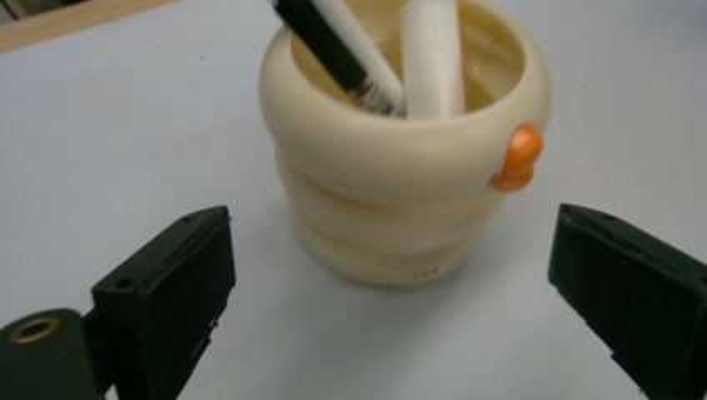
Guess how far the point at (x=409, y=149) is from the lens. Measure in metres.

Looks like 0.101 metres.

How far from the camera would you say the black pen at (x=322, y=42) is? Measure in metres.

0.123 metres or so.

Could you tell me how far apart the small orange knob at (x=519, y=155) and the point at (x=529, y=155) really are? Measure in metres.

Roughly 0.003 metres.

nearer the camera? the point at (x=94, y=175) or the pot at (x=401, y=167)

I'd say the pot at (x=401, y=167).

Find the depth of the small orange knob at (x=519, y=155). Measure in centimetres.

It's about 10.5 centimetres away.

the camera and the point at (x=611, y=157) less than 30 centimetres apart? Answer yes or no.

Yes.

